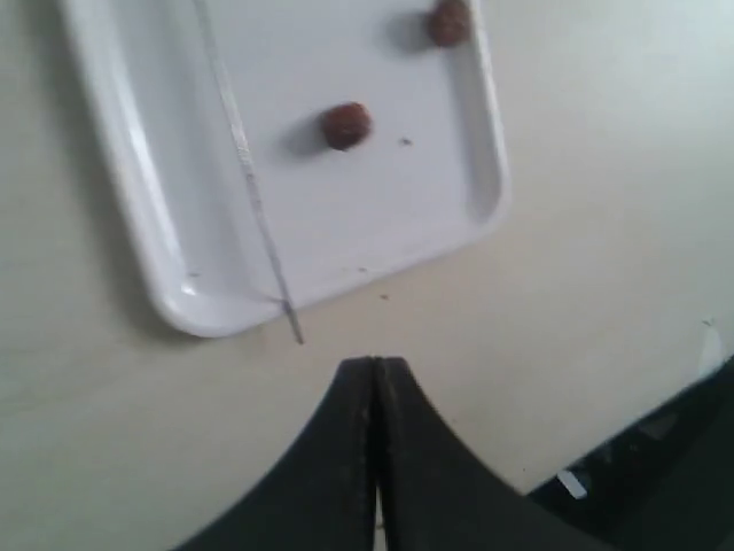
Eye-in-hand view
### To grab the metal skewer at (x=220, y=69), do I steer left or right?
left

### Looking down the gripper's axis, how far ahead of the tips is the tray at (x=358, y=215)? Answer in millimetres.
180 millimetres

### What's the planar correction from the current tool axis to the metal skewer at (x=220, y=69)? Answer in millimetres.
left by 68 millimetres, then up by 58 millimetres

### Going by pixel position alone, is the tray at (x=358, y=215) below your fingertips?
no

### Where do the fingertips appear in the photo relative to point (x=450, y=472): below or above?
above

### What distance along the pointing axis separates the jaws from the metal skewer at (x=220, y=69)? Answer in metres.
0.173 metres

